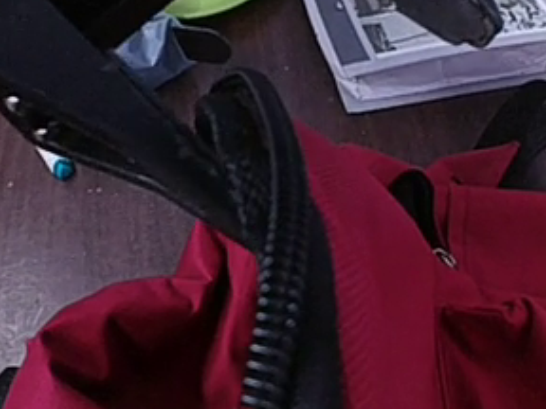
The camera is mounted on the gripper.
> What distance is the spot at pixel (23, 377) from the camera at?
About 21.6 cm.
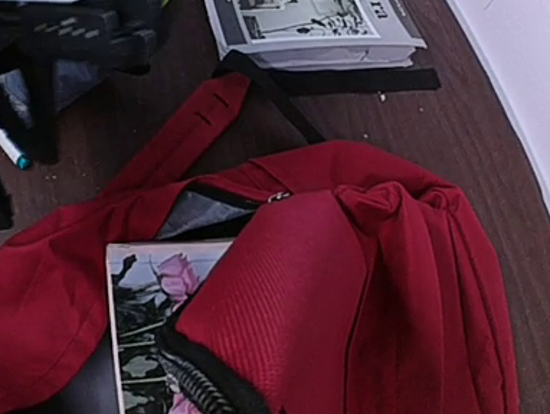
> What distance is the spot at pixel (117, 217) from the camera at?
About 33.1 cm.
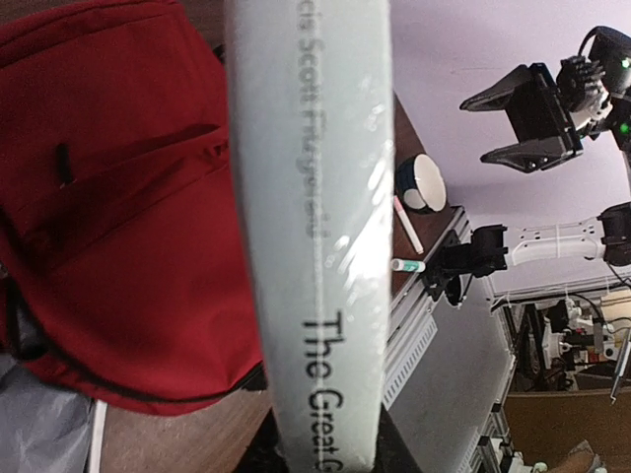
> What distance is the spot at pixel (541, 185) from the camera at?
About 65.7 cm.
